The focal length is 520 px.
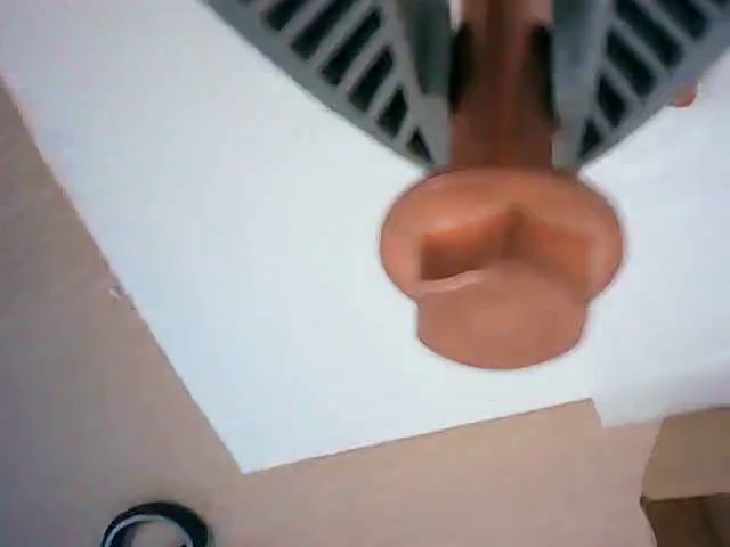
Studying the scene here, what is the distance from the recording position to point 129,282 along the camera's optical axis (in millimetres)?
323

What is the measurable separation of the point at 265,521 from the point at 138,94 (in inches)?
11.52

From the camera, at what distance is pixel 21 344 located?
342 mm

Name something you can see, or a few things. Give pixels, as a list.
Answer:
- copper bolt [503,263]

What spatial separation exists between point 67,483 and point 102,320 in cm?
13.4

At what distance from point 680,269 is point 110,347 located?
0.344 metres

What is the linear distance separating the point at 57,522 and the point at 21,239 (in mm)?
215

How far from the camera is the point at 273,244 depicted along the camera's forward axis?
1.013 ft

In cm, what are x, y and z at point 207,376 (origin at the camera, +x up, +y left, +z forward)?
(-7.2, 9.5, 33.9)

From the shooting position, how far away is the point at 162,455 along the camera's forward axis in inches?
14.11

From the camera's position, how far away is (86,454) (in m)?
0.363

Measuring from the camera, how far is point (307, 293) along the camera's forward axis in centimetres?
31.6

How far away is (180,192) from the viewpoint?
11.90 inches

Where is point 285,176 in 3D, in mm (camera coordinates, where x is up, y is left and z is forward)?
(52, 38, 297)

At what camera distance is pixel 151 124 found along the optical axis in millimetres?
292
